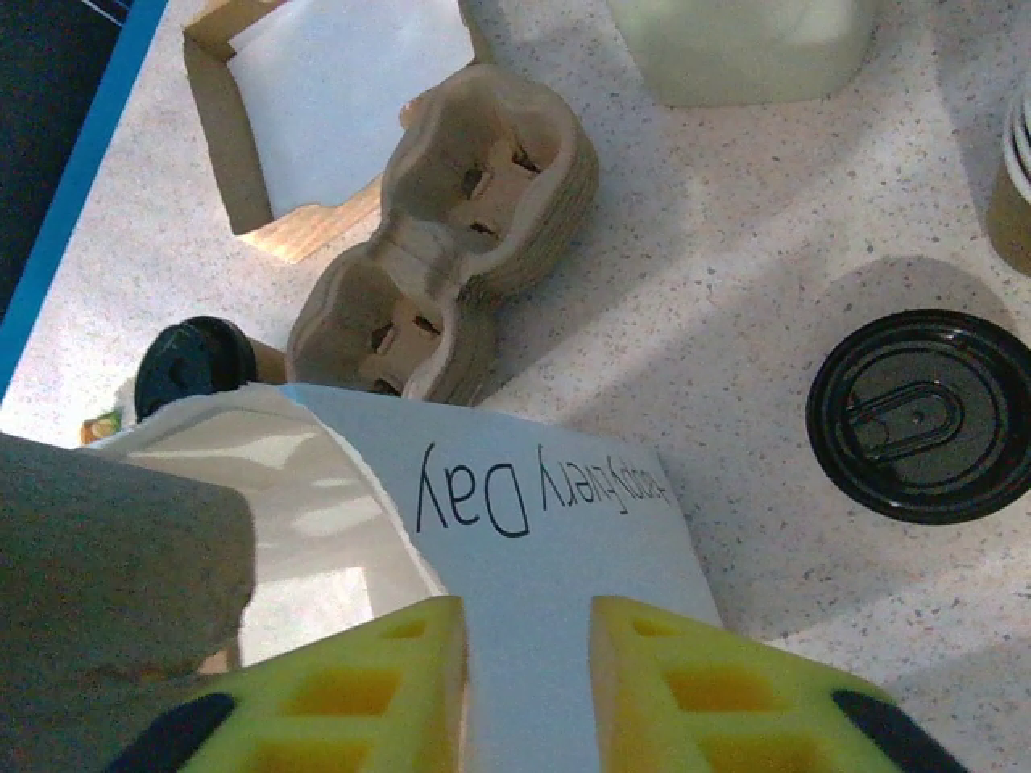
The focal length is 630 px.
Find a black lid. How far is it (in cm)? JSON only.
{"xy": [922, 411], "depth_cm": 27.5}
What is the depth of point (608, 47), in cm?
39.8
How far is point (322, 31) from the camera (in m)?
0.49
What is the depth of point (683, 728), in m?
0.06
